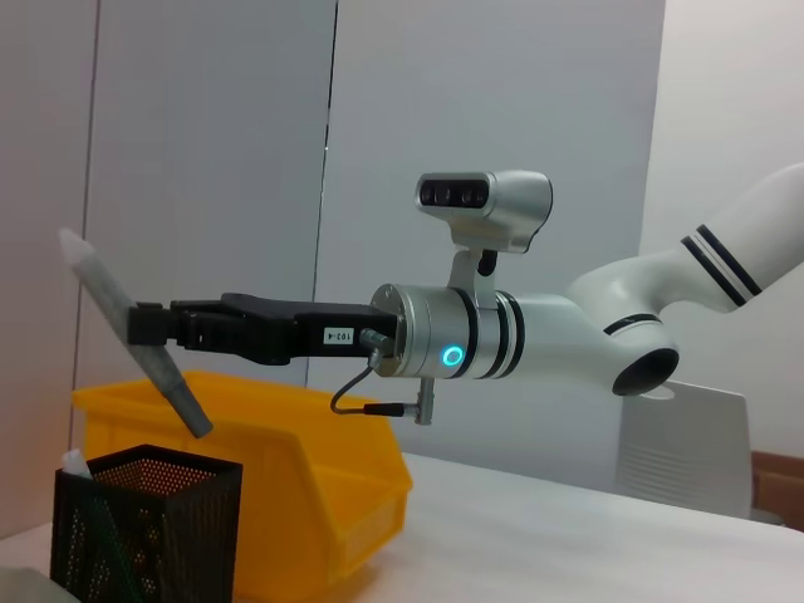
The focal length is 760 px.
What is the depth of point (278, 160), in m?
0.893
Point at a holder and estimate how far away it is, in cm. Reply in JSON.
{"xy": [148, 528], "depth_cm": 38.7}
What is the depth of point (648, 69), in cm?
90.7
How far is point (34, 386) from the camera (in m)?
0.598
